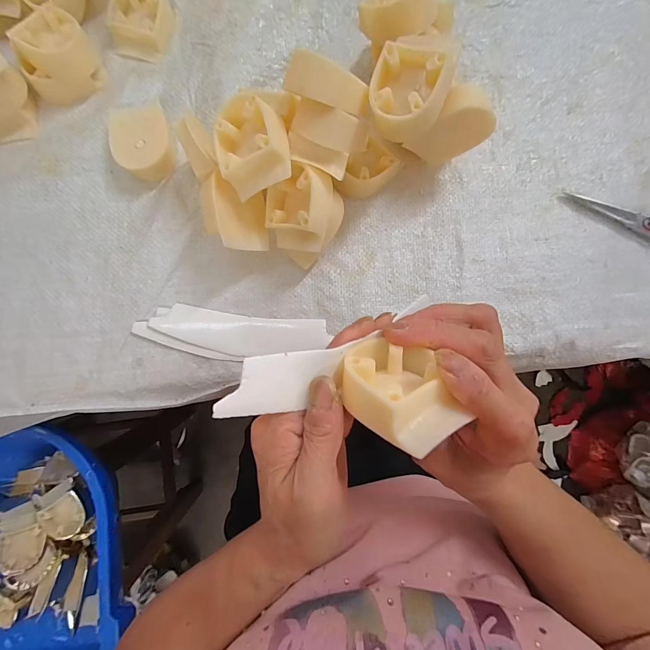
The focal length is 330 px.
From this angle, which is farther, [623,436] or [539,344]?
[623,436]

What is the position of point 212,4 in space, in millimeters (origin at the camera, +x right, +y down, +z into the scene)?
(-101, -288, 298)

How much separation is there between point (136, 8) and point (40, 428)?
1.386 feet

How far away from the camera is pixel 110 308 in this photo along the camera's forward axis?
0.281m

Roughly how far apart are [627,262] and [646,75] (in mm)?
189

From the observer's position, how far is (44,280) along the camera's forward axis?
0.932ft

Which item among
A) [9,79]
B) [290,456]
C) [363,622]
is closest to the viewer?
[290,456]

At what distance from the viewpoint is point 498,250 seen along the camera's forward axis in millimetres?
298

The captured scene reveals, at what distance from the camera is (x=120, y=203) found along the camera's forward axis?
29.5 centimetres

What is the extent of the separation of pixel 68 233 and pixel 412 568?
379mm

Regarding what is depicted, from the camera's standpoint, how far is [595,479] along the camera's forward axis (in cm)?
91.7

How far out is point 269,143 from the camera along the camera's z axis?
0.700ft

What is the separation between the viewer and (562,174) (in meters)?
0.307

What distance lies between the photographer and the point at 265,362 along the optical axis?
0.488ft

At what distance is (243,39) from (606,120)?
1.126 ft

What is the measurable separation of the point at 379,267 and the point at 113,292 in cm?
23.0

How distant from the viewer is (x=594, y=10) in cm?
32.4

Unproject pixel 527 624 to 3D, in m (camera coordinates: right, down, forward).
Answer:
(0.111, 0.165, 0.182)

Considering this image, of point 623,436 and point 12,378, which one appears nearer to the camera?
point 12,378

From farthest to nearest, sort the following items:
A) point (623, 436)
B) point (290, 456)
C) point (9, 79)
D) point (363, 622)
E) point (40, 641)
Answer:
point (623, 436) → point (40, 641) → point (9, 79) → point (363, 622) → point (290, 456)

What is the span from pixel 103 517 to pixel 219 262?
0.307m

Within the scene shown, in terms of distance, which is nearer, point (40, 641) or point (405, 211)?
point (405, 211)

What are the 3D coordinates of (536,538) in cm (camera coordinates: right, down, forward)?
(13.7, 13.8, 21.4)
